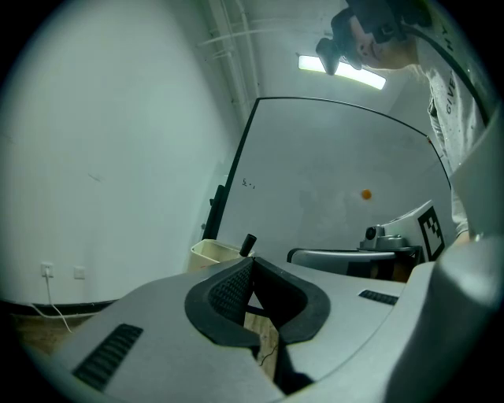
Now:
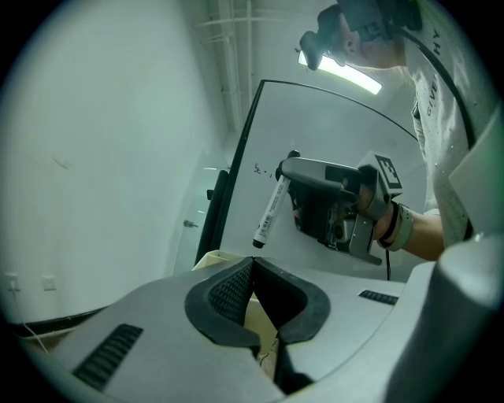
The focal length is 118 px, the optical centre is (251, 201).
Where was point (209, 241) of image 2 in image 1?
[210, 233]
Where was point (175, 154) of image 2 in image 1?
[192, 165]
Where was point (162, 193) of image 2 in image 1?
[182, 199]
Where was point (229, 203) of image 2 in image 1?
[224, 208]
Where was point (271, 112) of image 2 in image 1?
[261, 131]
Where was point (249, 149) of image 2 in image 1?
[241, 167]
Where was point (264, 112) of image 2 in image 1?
[255, 132]
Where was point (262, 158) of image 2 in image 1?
[250, 173]
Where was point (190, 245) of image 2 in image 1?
hidden
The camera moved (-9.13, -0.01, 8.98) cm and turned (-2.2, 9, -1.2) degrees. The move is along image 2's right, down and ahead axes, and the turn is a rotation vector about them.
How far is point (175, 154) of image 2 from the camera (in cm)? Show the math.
Same point in image 1: (192, 165)
Lens distortion: too large to triangulate
Estimated depth ≈ 125.7 cm
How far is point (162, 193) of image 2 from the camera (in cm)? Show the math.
Same point in image 1: (182, 199)
Lens distortion: too large to triangulate
Estimated depth ≈ 117.1 cm
